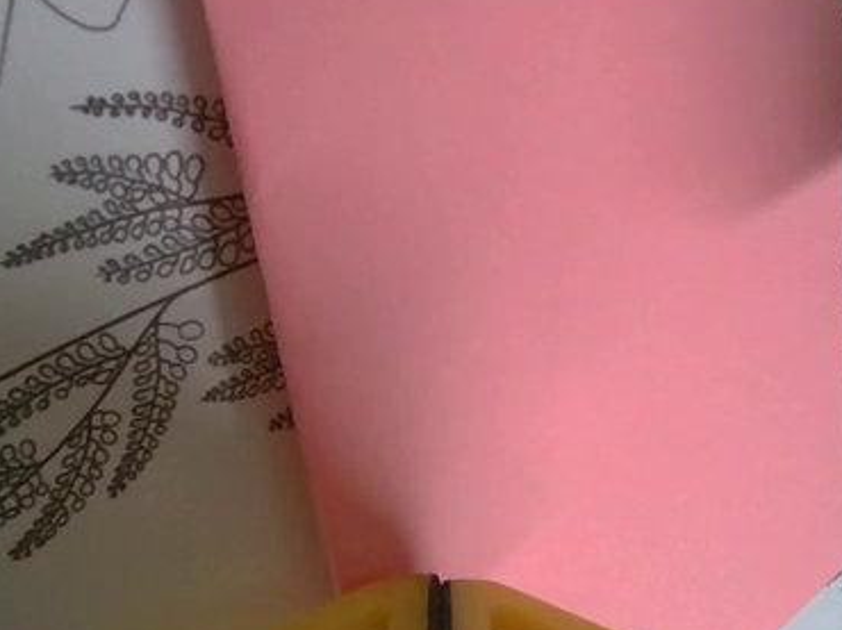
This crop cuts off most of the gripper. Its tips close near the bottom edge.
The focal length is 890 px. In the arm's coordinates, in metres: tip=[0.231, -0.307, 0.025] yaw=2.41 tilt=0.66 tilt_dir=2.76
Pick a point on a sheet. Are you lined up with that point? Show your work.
Sheet: pixel (529, 162)
Where the gripper would land if lowered straight down: (394, 589)
Gap right in the picture ≈ 0.020 m
Gap up in the picture ≈ 0.046 m
Picture right, in the arm's axes = (cos(yaw), sin(yaw)) = (cos(2.41), sin(2.41)) = (-0.744, 0.668)
Picture up, in the arm's axes = (-sin(yaw), cos(yaw)) = (-0.668, -0.744)
Move = gap right × picture right + gap up × picture up = 0.020 × (-0.744, 0.668) + 0.046 × (-0.668, -0.744) = (-0.046, -0.021) m
New position = tip + move = (0.231, -0.307) + (-0.046, -0.021) = (0.185, -0.328) m
Distance to move = √((-0.046)² + (-0.021)²) = 0.051 m
Lined up (within 0.02 m)? 0.051 ≥ 0.02, so no
